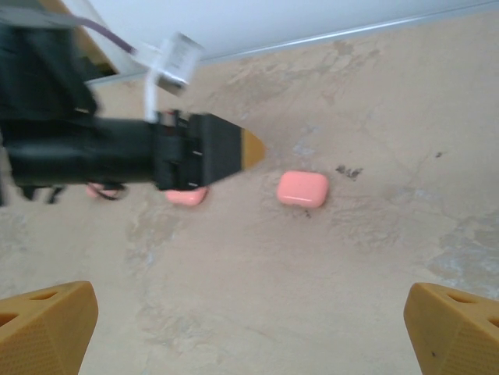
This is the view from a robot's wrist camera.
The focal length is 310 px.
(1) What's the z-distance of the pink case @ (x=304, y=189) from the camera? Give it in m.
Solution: about 0.363 meters
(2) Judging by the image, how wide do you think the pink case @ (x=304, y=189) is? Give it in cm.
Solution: about 4.2 centimeters
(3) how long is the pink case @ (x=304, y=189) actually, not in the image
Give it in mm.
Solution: about 59 millimeters
